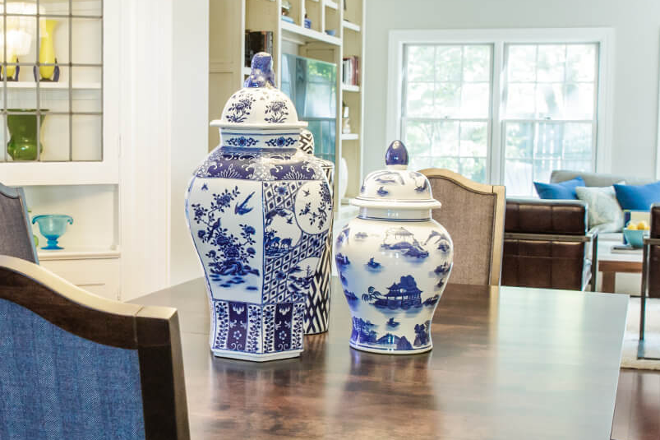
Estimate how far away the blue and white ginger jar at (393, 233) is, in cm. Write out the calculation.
Endpoints: (393, 141), (393, 354)
True size ≈ 39.4 cm
Size in pixels = 354 - 141 = 213 px
Focal length ≈ 1030 px
Distance from the camera = focal length · true size / size in pixels = 1030 · 39.4 / 213 = 190.5 cm
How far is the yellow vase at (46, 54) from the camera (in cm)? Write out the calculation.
Endpoints: (47, 18), (47, 82)
True size ≈ 24.3 cm
Size in pixels = 82 - 18 = 64 px
Distance from the camera = focal length · true size / size in pixels = 1030 · 24.3 / 64 = 391.1 cm
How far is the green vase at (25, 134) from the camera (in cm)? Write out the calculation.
Endpoints: (25, 108), (25, 161)
True size ≈ 20.1 cm
Size in pixels = 161 - 108 = 53 px
Distance from the camera = focal length · true size / size in pixels = 1030 · 20.1 / 53 = 390.6 cm
